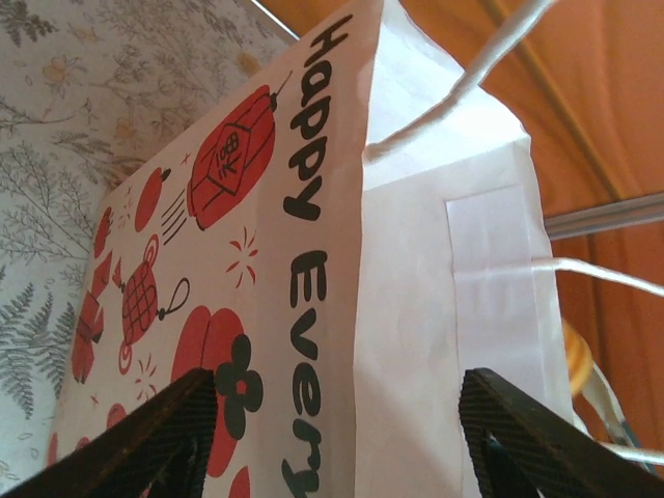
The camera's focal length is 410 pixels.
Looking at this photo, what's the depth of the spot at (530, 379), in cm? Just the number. 18
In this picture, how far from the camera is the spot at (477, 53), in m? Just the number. 0.51
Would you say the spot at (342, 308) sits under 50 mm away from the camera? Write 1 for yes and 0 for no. 0
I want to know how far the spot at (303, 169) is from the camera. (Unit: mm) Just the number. 121
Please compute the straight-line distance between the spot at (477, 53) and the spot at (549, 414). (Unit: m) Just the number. 0.54
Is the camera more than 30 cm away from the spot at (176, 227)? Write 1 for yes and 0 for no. 0
